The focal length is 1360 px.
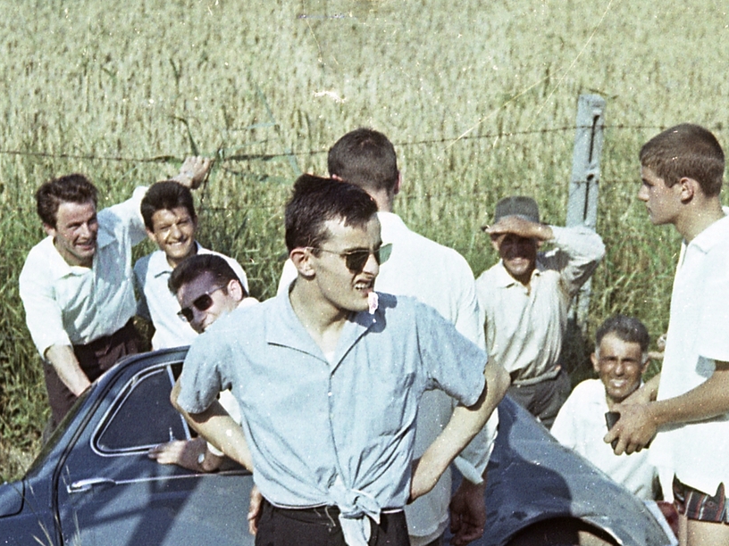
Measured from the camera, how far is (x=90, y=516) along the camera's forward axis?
4.41 meters

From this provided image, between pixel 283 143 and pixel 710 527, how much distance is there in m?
5.57

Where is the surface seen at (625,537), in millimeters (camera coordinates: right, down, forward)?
(919, 932, 4769)

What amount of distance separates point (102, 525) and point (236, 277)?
0.96 meters

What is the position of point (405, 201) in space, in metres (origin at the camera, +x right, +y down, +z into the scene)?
(0.25, -0.44, 8.40)

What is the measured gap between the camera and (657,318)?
7498 mm

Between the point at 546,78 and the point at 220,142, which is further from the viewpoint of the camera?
the point at 546,78

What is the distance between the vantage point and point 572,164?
782 cm

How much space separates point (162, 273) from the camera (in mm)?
5683

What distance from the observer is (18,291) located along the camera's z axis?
22.8ft

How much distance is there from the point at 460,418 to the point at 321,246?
2.03 ft

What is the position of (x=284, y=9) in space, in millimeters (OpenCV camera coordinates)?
(-797, -2636, 13573)

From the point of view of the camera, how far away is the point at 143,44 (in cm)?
1160

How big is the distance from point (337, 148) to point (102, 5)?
9.87 meters

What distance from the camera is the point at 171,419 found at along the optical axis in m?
4.59

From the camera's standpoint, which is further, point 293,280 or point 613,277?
point 613,277

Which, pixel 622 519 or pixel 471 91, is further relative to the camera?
pixel 471 91

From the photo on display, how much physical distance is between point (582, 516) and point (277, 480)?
1.76 m

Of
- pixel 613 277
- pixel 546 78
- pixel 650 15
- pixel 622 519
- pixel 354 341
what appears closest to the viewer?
pixel 354 341

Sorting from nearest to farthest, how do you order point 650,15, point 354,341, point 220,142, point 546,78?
point 354,341 < point 220,142 < point 546,78 < point 650,15

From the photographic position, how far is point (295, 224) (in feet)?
10.8

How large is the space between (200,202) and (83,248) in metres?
2.09

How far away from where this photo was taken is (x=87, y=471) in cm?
447
